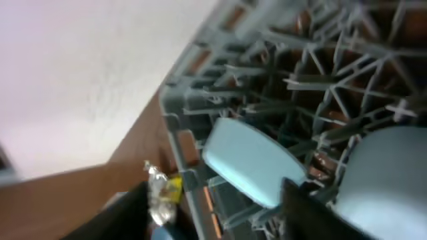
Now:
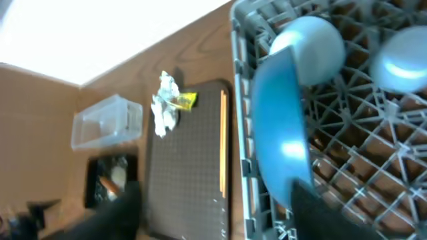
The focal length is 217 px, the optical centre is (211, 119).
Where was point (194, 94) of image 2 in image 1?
[180, 179]
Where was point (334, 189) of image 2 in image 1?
out of view
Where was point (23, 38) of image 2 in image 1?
[31, 159]
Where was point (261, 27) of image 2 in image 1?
[210, 97]
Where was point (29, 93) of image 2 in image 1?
[63, 191]
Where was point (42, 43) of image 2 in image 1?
[47, 155]
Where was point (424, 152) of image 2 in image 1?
out of view
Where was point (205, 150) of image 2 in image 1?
out of view
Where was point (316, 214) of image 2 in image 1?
on the gripper
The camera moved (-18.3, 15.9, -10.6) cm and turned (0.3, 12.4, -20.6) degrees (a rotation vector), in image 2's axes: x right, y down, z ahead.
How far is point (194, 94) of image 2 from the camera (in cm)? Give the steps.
Same point in image 1: (180, 179)
Lens distortion: small
With the camera's turn undone = (180, 179) rotated by (-0.3, -12.4, 20.6) degrees = (109, 160)
Parallax in x = 109 − 194 = -85 px
Pixels from centre = 109 − 211 = -102 px
Depth = (focal length × move right − pixels from centre × move ahead) / parallax = (217 × (-18.3) − (-102) × (-10.6)) / (-85) = (-3971.1 − 1081.2) / (-85) = -5052.3 / (-85) = 59.4 cm
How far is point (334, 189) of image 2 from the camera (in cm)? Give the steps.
Same point in image 1: out of view, so can't triangulate
Depth by eye ≈ 36.0 cm
